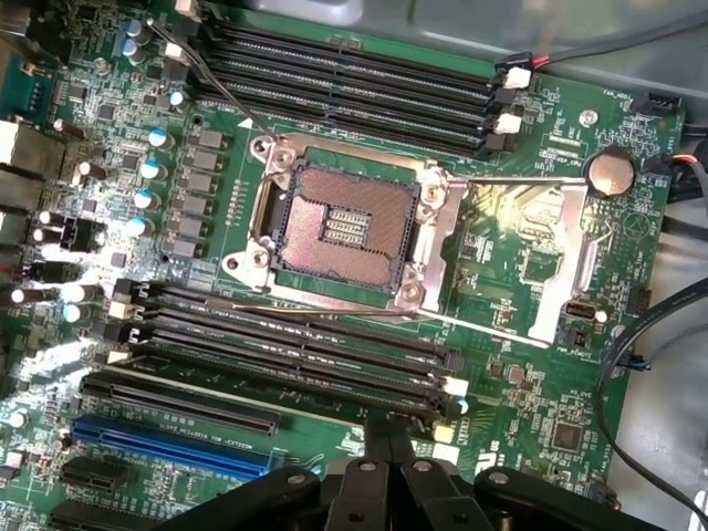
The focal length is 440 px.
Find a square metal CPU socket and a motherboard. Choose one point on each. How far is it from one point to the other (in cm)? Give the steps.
Square metal CPU socket: pixel (345, 229), depth ≈ 20.1 cm
Motherboard: pixel (422, 251), depth ≈ 19.5 cm
Offset in the image plane ≈ 3.6 cm
Depth offset = 20.1 - 19.5 = 0.6 cm
Total distance = √(offset in the image plane² + depth offset²) = √(3.6² + 0.6²) = 3.6 cm
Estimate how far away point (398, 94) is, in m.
0.20
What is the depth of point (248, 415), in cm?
19.4
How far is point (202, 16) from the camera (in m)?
0.19
